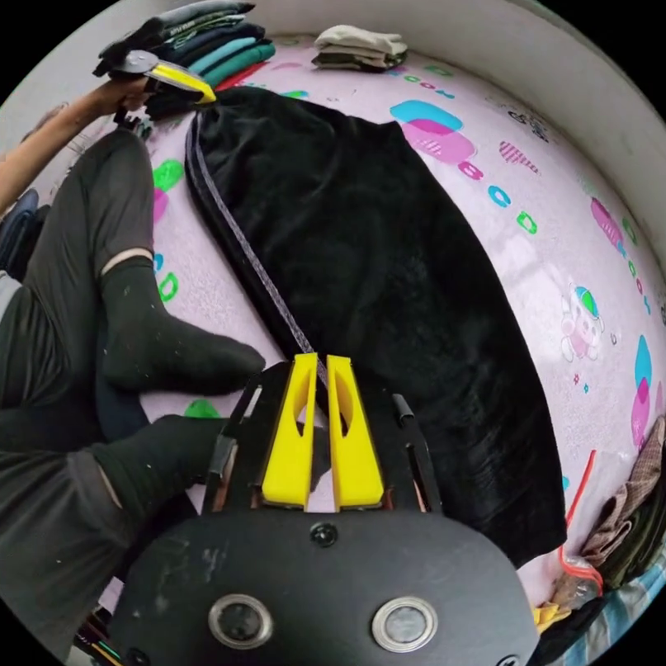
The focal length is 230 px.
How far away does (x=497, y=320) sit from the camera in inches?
10.62

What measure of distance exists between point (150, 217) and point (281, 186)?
24.9 centimetres

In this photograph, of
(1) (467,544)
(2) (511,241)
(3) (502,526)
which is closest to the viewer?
(1) (467,544)

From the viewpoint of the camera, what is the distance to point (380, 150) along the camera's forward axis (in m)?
0.35

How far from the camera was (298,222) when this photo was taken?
1.097 feet

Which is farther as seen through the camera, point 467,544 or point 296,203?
point 296,203

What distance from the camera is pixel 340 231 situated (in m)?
0.33

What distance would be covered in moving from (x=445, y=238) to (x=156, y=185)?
0.61 meters

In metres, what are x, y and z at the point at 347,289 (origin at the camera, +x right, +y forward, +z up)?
(0.019, 0.307, 0.058)

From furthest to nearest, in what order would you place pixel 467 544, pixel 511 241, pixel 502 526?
pixel 511 241
pixel 502 526
pixel 467 544

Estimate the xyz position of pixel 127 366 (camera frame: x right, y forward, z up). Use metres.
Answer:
(-0.281, 0.242, -0.039)

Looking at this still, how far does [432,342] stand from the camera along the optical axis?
0.925 ft

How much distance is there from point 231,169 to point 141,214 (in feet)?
0.61

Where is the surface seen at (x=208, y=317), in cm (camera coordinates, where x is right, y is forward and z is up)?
(-18.6, 31.9, 2.6)

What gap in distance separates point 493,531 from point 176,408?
0.53 m

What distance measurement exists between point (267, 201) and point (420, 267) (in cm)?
26.4

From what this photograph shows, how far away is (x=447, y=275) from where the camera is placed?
0.30m

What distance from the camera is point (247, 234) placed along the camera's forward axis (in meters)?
0.34

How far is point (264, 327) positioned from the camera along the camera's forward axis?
0.31 m

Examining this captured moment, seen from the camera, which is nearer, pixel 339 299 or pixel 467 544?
pixel 467 544

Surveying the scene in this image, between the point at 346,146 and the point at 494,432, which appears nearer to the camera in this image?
the point at 494,432

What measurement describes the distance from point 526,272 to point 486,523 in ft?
1.33

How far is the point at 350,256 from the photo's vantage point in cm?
31.7
